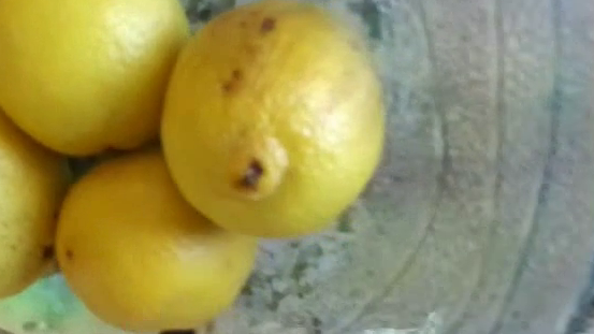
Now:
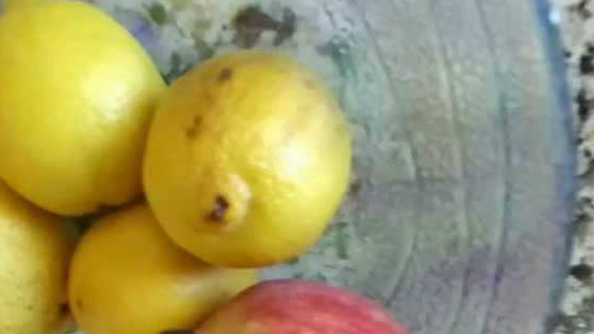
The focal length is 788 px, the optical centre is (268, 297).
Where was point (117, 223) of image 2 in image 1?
[122, 171]
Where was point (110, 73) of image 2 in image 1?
[135, 4]
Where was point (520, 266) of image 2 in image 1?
[548, 261]
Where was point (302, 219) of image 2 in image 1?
[336, 193]
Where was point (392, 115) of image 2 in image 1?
[426, 85]
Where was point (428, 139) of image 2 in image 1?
[462, 115]
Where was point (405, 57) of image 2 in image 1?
[452, 25]
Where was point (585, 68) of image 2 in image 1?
out of view
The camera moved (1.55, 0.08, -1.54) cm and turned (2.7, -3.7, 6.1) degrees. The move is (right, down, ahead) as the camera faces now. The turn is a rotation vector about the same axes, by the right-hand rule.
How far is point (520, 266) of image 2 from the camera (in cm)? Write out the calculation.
In image 1: (548, 261)
Lens distortion: small
With the camera's turn undone = (548, 261) rotated by (-2.7, 3.7, -6.1) degrees = (602, 265)
Disparity in x = 602 - 520 = 82 px
Pixels from centre = 602 - 268 = 334 px
Depth = (focal length × move right - pixels from centre × move ahead) / disparity = (788 × 1.55 - 334 × (-1.54)) / 82 = (1221.4 - (-514.36)) / 82 = 1735.76 / 82 = 21.2 cm
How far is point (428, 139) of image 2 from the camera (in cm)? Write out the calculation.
In image 1: (462, 115)
Lens distortion: small
With the camera's turn undone = (462, 115) rotated by (-2.7, 3.7, -6.1) degrees = (496, 129)
Disparity in x = 496 - 428 = 68 px
Pixels from centre = 496 - 268 = 228 px
Depth = (focal length × move right - pixels from centre × move ahead) / disparity = (788 × 1.55 - 228 × (-1.54)) / 68 = (1221.4 - (-351.12)) / 68 = 1572.52 / 68 = 23.1 cm
